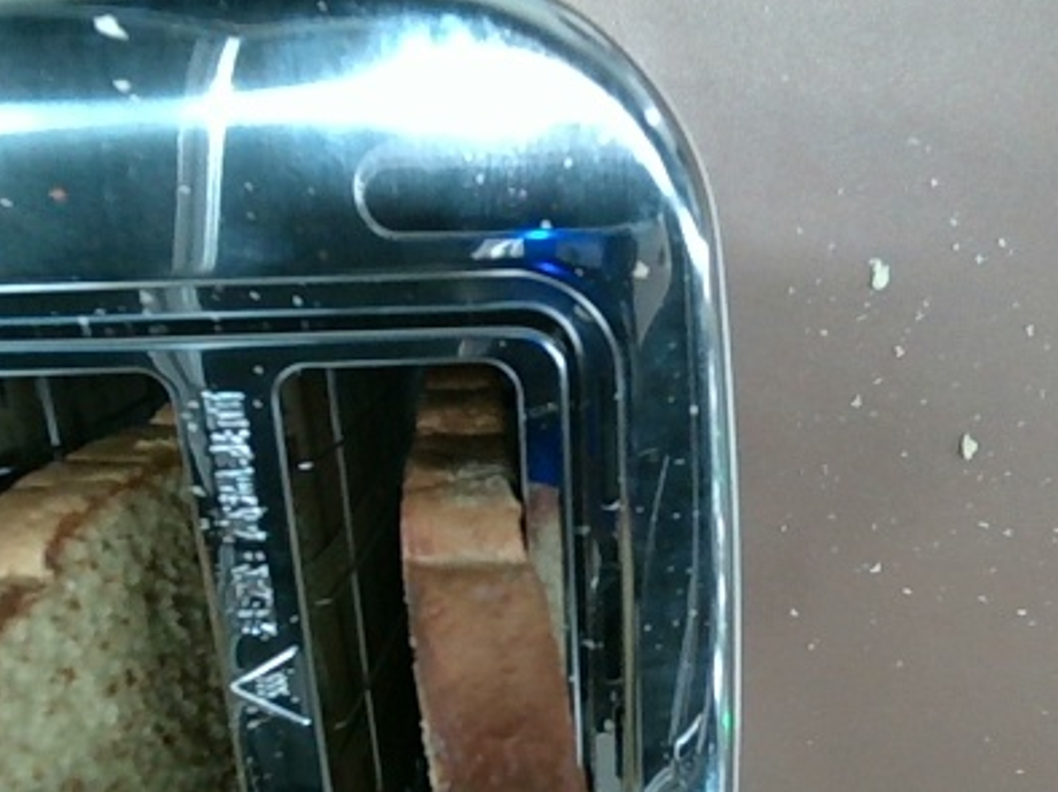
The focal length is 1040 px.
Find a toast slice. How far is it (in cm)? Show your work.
Pixel: (506, 763)
Endpoints: (432, 766), (578, 750)
Size in the image = √((578 − 432)² + (766 − 750)²) = 147 px
Real size ≈ 2.0 cm
Depth = focal length × real size / size in the image = 1040 × 2.0 / 147 = 14.1 cm
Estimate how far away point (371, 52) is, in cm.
13.7
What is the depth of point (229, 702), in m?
0.17
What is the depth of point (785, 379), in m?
0.34
